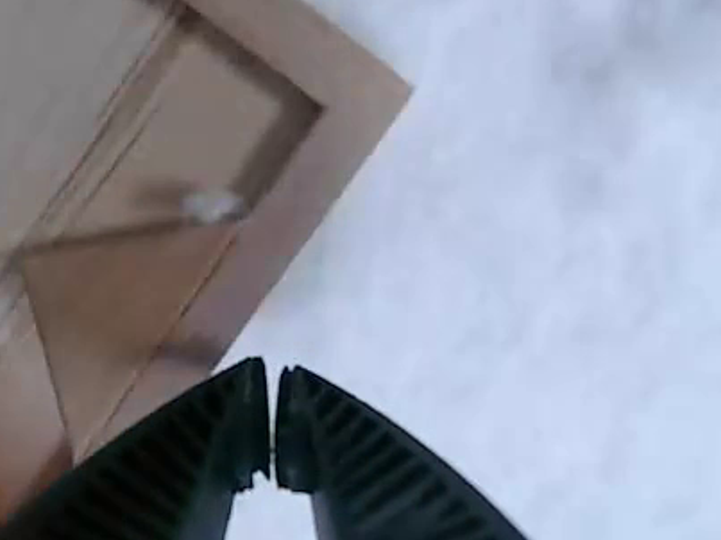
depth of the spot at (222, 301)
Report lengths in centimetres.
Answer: 13.1 centimetres.
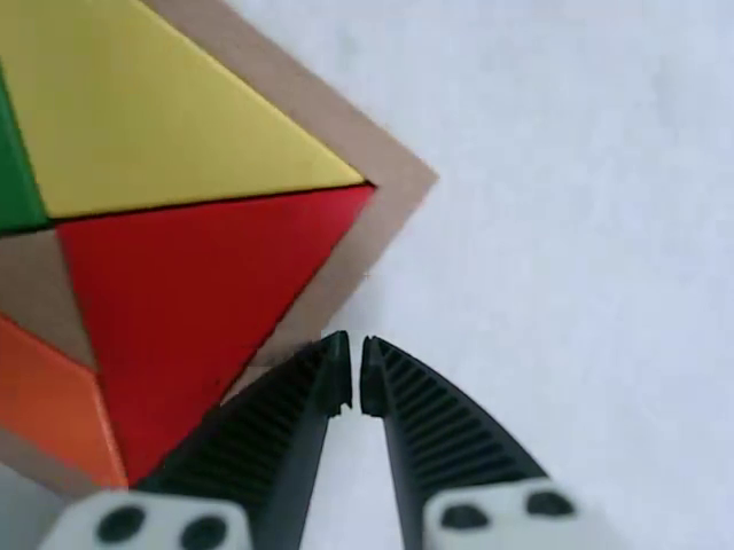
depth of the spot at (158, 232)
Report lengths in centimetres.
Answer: 11.6 centimetres.
